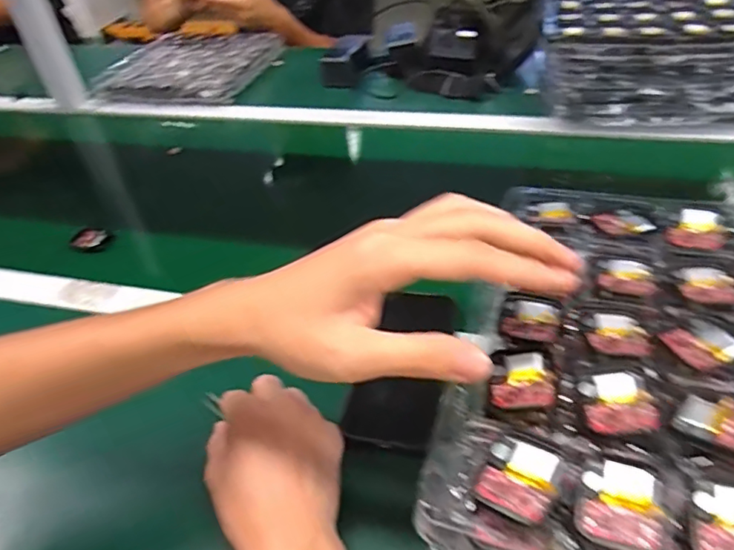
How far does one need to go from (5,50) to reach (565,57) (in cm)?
137.7

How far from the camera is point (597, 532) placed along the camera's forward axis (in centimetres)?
23.9

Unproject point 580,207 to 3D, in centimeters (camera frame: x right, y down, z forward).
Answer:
(15.9, -5.1, 41.4)

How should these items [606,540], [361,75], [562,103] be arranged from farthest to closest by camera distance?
[361,75], [562,103], [606,540]

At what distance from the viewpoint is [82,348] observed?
30.7 cm

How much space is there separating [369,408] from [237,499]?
133mm

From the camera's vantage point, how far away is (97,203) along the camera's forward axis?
116.7 cm

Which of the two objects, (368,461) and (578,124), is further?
(578,124)

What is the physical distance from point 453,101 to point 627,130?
0.277m

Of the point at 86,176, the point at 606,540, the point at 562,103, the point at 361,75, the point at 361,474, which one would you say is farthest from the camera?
the point at 86,176

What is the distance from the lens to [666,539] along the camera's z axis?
23.3cm

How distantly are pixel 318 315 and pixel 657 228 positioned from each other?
262mm

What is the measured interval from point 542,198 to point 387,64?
0.656 metres

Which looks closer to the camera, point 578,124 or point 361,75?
point 578,124

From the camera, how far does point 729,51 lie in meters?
0.689

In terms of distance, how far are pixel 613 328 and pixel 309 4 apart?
3.925ft

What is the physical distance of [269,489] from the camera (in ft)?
1.150

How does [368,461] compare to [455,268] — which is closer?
[455,268]

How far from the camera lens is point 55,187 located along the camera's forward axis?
1158 millimetres

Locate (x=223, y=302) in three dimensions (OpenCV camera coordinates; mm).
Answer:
(-77, 15, 299)

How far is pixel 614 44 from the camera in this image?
0.731m

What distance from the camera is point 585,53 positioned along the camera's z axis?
73.3 centimetres

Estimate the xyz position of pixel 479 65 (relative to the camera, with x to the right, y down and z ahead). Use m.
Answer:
(0.194, -0.359, 0.954)
